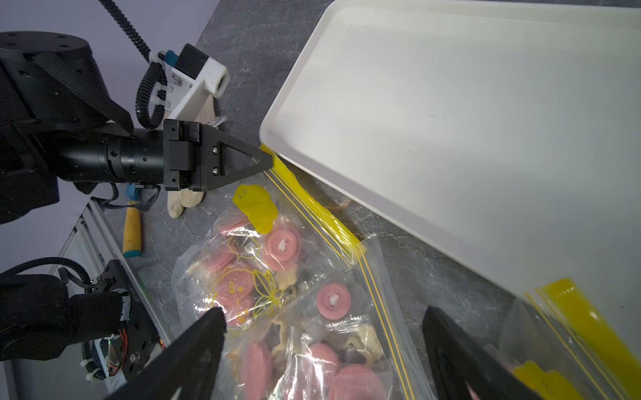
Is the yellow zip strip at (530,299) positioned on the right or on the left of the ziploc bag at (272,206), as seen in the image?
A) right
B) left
A) right
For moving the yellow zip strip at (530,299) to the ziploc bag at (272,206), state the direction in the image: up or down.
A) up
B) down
A) up
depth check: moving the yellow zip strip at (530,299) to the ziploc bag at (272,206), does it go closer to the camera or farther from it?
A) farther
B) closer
A) farther
